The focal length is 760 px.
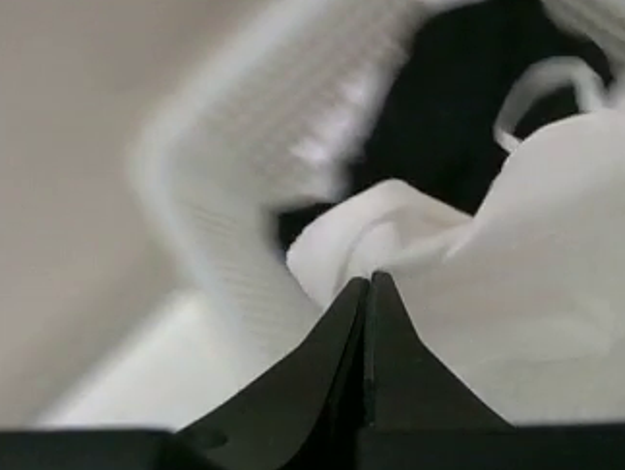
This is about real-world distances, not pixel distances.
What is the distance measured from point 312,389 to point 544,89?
32.3cm

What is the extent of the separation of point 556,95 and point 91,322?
359 millimetres

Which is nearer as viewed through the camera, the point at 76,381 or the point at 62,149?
the point at 62,149

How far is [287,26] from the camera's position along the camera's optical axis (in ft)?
1.499

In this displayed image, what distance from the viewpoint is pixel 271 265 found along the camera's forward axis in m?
0.459

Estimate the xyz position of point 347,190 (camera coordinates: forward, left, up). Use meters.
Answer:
(0.451, -0.021, 0.027)

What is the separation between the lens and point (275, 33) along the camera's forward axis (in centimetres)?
45.7

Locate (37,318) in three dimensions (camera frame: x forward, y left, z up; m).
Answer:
(0.535, 0.183, -0.055)

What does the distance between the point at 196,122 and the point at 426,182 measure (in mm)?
149

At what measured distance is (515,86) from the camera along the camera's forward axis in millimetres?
391

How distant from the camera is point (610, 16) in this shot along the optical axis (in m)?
0.370

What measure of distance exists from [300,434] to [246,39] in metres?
0.407

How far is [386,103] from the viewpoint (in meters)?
0.442

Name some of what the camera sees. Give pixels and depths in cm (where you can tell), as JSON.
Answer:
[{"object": "black garment", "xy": [451, 91], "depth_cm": 40.7}, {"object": "white camisole", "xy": [587, 227]}]

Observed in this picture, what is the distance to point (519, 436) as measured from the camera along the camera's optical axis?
3.3 centimetres

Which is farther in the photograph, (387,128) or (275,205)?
(275,205)

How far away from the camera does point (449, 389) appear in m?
0.091

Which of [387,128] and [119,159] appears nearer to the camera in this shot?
[387,128]
